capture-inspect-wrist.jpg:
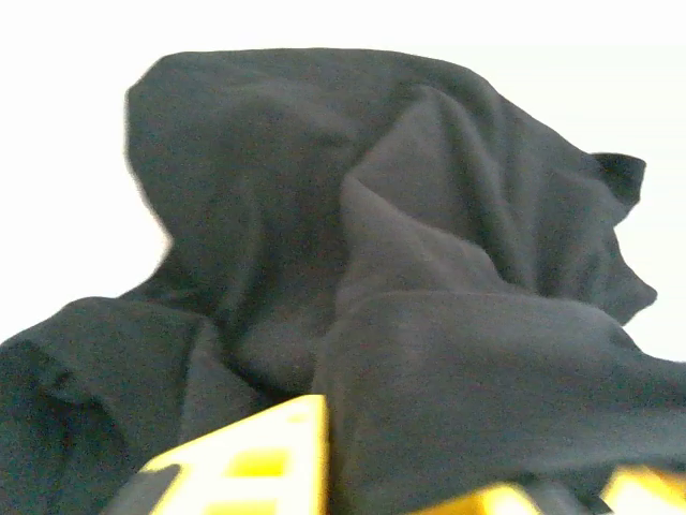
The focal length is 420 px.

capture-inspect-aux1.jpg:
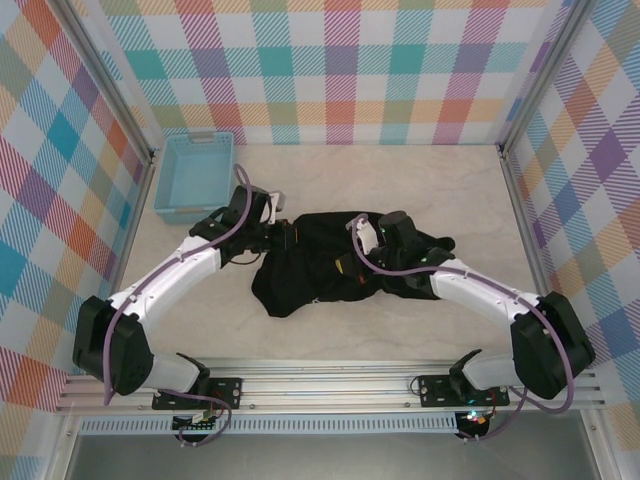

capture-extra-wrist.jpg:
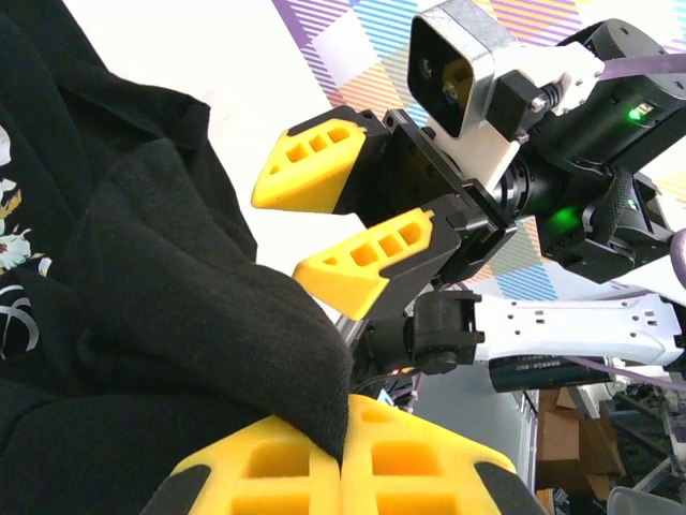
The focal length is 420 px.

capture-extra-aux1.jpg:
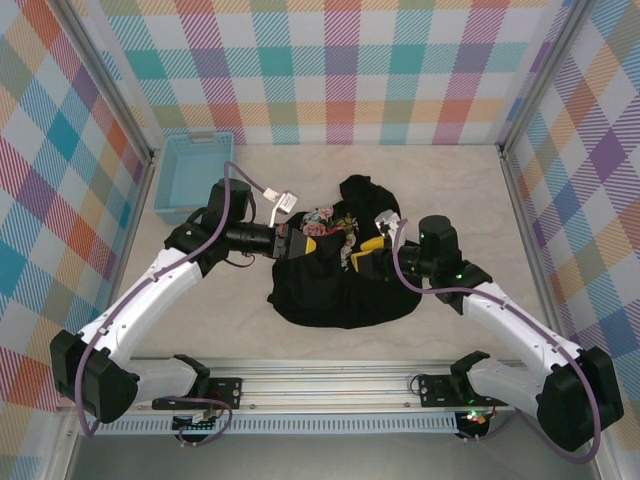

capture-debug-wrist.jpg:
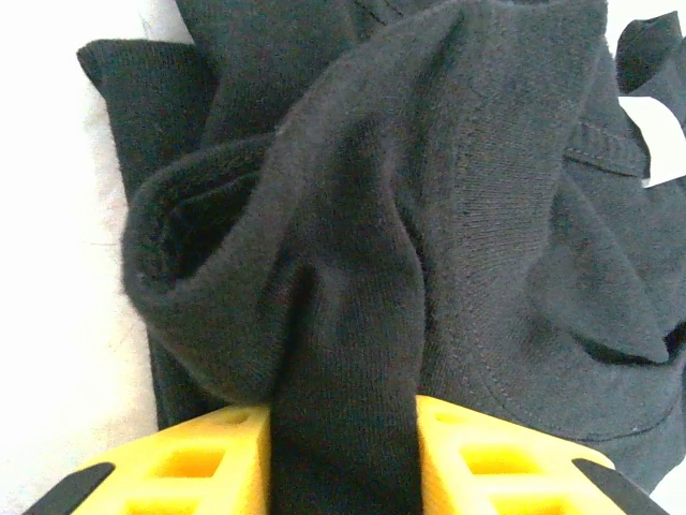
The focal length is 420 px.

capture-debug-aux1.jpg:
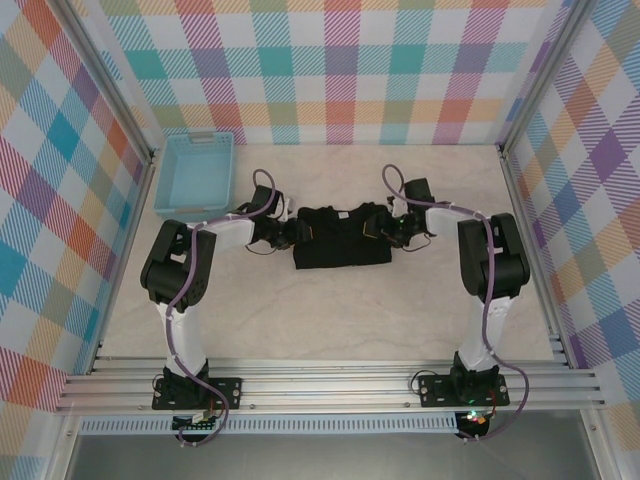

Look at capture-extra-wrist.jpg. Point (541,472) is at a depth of 2495 millimetres.
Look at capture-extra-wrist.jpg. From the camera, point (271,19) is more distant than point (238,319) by 509 millimetres.
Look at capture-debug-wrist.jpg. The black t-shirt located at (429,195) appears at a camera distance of 85 millimetres.
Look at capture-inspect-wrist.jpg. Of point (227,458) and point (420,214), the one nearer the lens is point (227,458).
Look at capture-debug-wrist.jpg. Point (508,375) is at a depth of 111 millimetres.
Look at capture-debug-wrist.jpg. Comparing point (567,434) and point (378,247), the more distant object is point (567,434).
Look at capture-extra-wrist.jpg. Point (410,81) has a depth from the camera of 197 millimetres.
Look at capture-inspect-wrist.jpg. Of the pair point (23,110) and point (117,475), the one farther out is point (23,110).
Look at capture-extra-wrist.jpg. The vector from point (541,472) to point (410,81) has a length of 2926 millimetres.
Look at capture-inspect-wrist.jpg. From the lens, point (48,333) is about 185 millimetres away.
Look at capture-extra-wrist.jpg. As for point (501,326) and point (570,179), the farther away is point (501,326).
